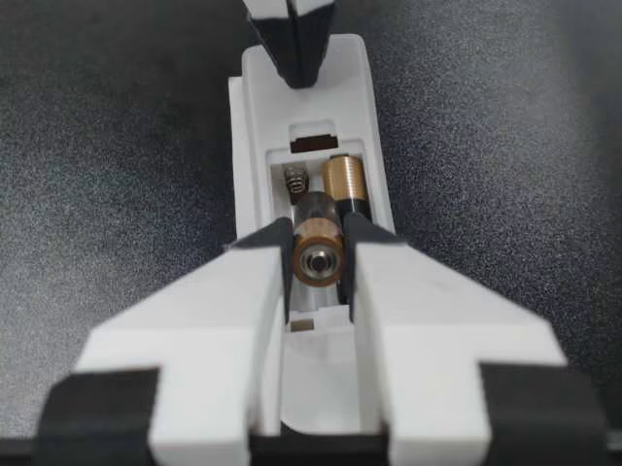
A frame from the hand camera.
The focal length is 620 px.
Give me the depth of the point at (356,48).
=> 21.9cm.
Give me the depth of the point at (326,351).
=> 17.8cm.
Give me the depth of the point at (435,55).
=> 24.8cm.
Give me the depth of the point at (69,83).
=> 25.3cm.
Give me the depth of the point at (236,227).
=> 21.9cm.
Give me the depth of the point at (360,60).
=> 21.6cm.
